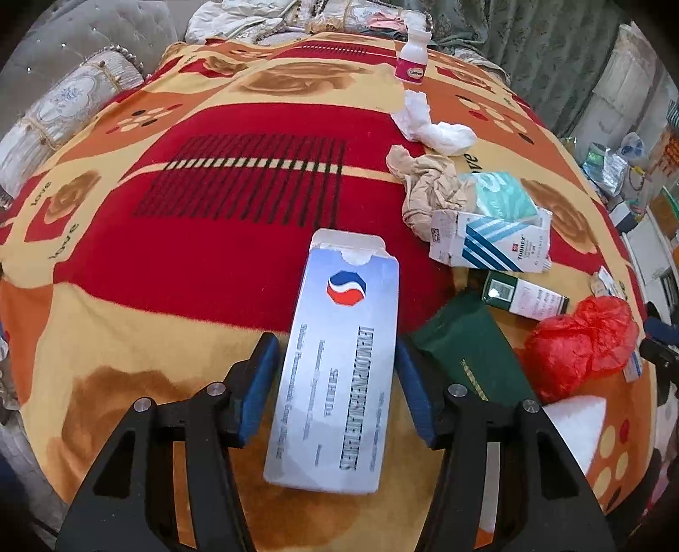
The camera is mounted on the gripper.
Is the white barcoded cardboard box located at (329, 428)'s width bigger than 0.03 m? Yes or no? Yes
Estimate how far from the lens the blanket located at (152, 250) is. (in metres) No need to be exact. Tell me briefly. Estimated at 0.14 m.
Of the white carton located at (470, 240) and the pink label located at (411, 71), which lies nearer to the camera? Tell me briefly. Looks like the white carton.
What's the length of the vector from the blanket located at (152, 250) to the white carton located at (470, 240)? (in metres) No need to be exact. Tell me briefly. They're about 0.19 m apart.
